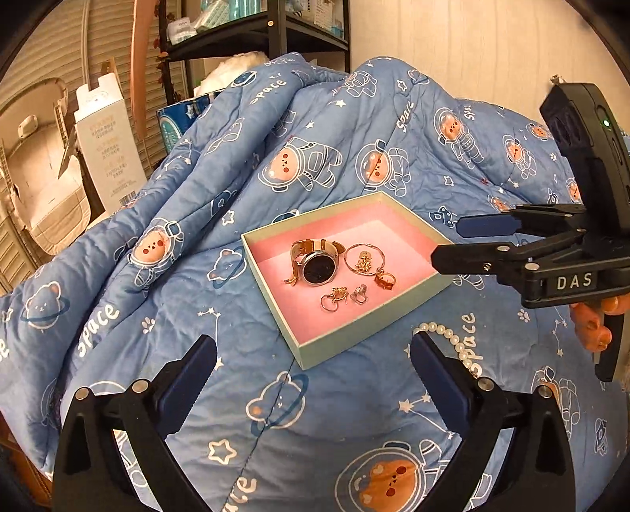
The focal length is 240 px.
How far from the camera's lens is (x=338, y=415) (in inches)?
6.22

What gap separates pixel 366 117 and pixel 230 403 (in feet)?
1.26

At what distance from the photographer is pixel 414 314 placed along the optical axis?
8.97 inches

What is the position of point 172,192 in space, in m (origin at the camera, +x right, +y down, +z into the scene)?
(-0.198, -0.091, 0.289)

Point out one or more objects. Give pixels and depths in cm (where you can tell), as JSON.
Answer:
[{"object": "white carton", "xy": [110, 144]}, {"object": "watch", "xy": [318, 268], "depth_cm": 25.1}, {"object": "pearl bracelet", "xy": [453, 339]}, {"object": "box", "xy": [365, 331], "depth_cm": 19.9}, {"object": "gold ring", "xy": [384, 281]}]

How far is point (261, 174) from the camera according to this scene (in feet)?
1.02

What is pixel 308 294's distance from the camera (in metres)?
0.25

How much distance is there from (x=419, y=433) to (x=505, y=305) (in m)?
0.19

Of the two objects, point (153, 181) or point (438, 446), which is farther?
point (153, 181)

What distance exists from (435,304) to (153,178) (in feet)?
1.44

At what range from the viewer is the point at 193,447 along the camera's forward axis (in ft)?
0.41

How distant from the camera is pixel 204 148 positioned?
1.089ft

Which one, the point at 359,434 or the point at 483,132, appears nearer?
the point at 359,434

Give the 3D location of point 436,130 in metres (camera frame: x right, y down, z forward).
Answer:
(0.221, -0.231, 0.363)

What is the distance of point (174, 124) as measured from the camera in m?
0.40

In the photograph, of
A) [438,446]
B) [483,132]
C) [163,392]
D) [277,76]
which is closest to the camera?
[163,392]

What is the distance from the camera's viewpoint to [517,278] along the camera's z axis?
0.09m

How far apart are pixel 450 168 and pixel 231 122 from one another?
1.336 feet
